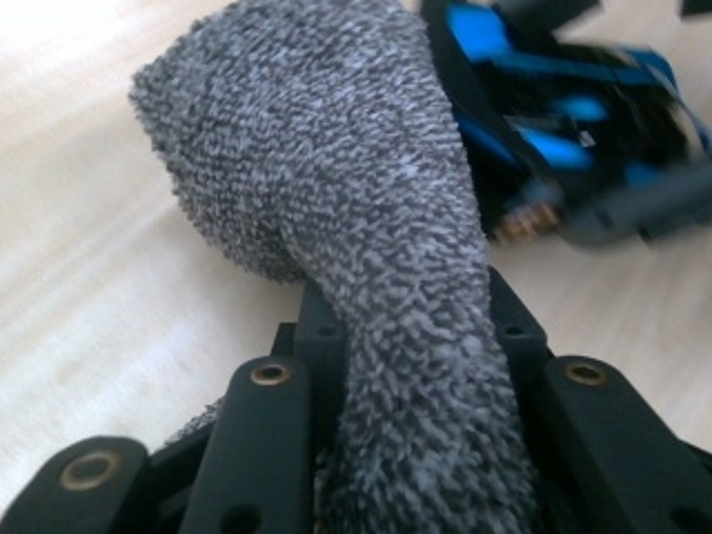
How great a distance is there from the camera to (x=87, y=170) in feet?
0.49

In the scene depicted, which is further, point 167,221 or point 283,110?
point 167,221

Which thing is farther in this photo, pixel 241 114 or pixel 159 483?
pixel 241 114

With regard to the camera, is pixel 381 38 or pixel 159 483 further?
pixel 381 38

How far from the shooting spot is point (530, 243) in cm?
17.5

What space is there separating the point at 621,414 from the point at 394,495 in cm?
3.1

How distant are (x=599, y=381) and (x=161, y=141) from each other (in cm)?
9.1

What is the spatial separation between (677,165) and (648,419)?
86 millimetres

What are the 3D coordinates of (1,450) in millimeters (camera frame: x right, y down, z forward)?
(-88, 46, 118)

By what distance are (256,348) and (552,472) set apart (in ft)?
0.31

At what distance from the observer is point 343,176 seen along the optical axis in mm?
82

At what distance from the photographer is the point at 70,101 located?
0.508ft

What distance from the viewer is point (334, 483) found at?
6.8 centimetres

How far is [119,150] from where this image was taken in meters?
0.15

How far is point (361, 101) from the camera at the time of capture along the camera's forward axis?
88 mm

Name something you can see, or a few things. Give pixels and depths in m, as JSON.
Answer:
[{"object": "grey cloth", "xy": [348, 201], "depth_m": 0.081}]

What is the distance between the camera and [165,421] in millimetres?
129

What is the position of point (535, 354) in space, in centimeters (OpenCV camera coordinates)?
(2.8, 1.4, 7.5)
